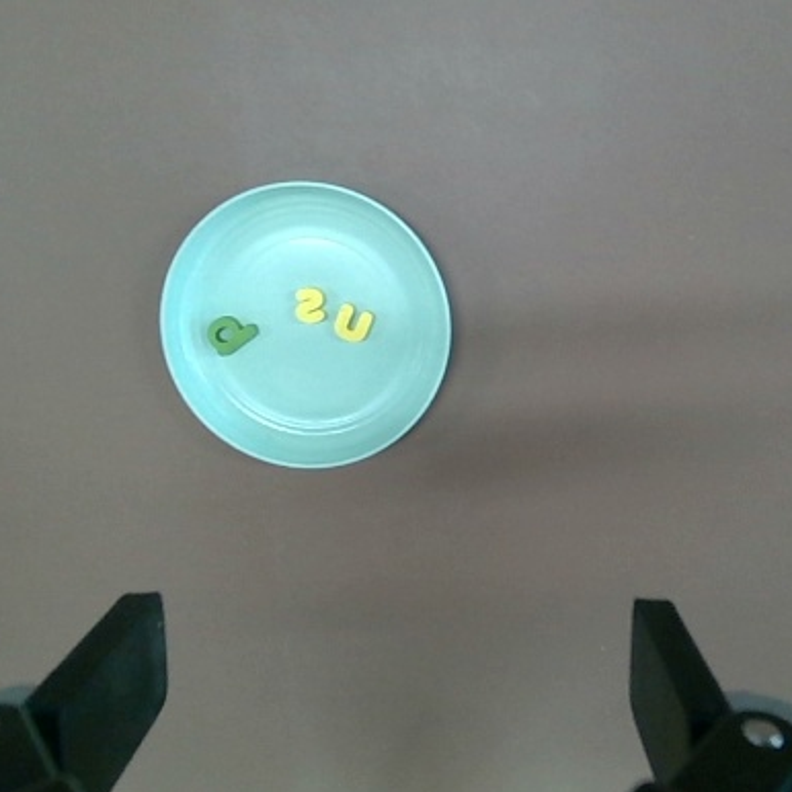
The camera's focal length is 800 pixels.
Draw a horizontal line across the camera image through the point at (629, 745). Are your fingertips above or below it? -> The fingertips appear above the point at (629, 745) in the camera image.
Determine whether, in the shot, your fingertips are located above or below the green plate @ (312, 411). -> The fingertips appear below the green plate @ (312, 411) in the shot.
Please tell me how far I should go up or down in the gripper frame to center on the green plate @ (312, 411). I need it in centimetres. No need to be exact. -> Move 5 centimetres down.
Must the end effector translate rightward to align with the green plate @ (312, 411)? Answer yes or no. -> no
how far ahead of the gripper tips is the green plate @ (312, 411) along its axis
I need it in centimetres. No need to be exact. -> 40 centimetres from the fingertips.
